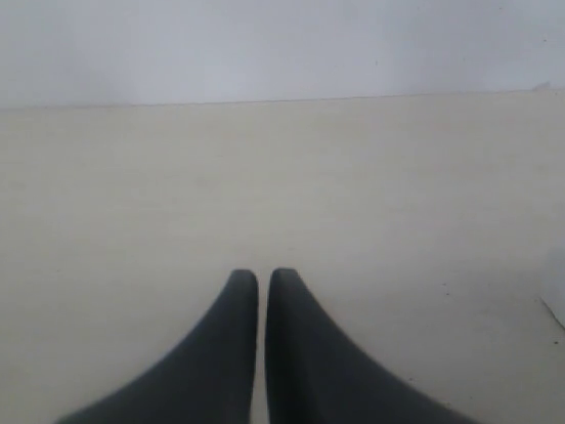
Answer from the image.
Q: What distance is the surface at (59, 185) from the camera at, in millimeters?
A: 507 millimeters
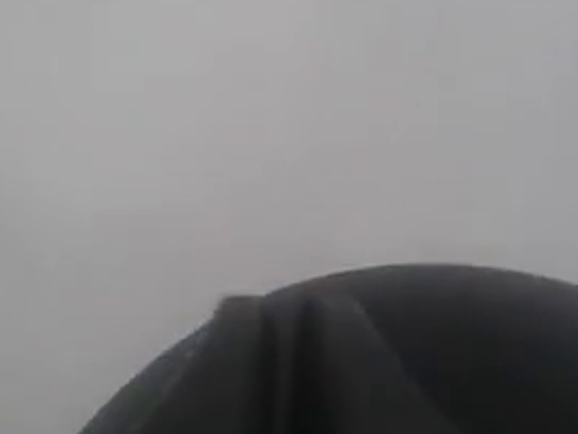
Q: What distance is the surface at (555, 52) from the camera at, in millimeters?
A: 503 millimeters
